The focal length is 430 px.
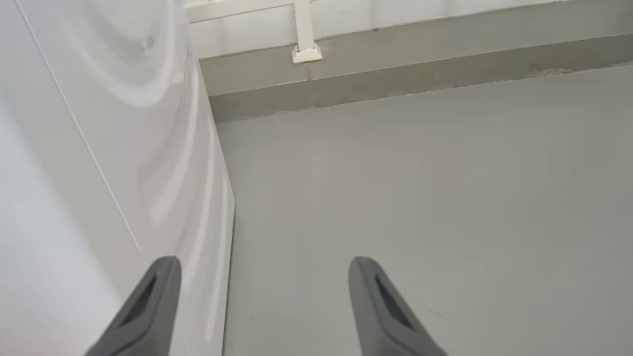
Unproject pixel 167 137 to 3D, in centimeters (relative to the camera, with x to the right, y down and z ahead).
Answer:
(-15.0, -4.1, 41.0)

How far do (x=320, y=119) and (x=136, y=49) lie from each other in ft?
2.157

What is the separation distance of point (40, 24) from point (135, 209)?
14.7cm

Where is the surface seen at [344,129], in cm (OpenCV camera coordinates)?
(5.6, -10.3, 94.5)

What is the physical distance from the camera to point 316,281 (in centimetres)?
62.2

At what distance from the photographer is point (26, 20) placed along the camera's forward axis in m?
0.201

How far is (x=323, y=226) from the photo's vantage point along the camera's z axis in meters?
0.716

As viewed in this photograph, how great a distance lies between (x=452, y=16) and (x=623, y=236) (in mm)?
710

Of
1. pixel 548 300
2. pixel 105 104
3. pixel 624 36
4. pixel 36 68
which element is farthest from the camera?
pixel 624 36

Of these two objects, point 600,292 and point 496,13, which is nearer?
point 600,292

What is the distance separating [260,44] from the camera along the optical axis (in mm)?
1093

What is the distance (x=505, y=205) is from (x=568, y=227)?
88 mm

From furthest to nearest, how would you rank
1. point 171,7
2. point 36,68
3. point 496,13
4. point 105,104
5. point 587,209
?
point 496,13 > point 587,209 > point 171,7 > point 105,104 > point 36,68

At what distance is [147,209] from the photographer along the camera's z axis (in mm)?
333

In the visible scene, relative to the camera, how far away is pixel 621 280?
1.907ft

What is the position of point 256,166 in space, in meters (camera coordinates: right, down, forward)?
(-0.126, -0.024, 0.872)

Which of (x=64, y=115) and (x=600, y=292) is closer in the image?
(x=64, y=115)

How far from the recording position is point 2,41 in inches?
7.18

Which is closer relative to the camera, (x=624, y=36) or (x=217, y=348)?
(x=217, y=348)

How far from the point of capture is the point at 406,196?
2.476ft

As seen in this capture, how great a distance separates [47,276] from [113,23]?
7.73 inches

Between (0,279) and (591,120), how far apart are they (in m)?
0.966

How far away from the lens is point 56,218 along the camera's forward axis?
0.719 ft
